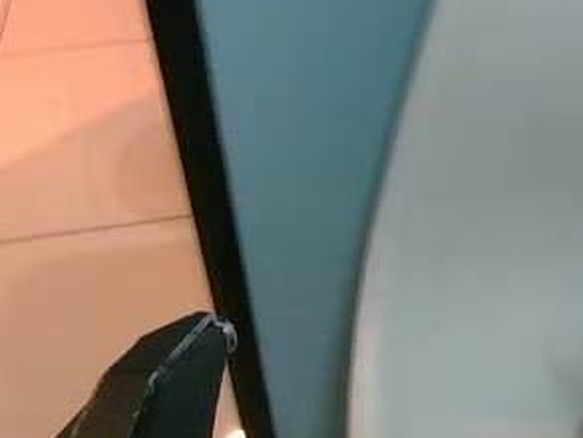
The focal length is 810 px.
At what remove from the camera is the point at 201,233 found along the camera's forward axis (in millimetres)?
604

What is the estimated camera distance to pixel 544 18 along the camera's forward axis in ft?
1.38

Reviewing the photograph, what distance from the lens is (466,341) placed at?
48.9cm

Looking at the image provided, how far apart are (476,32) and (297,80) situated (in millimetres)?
123

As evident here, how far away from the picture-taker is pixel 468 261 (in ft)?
1.60

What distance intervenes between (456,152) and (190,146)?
18.2cm

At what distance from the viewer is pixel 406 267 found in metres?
0.48

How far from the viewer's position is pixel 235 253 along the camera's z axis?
0.61 metres

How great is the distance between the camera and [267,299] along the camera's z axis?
637mm

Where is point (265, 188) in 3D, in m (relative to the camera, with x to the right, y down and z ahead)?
(-0.016, -0.021, 0.562)

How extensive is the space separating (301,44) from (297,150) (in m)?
0.08

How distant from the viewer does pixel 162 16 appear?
1.592 feet

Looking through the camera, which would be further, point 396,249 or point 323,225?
point 323,225

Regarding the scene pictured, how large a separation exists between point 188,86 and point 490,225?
0.20 meters

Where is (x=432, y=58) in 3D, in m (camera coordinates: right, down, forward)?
(0.076, -0.085, 0.430)

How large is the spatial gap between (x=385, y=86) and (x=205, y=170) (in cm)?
13.5

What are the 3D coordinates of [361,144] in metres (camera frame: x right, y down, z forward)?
(0.046, -0.049, 0.532)

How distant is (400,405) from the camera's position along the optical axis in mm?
470

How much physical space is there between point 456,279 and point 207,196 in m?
0.18
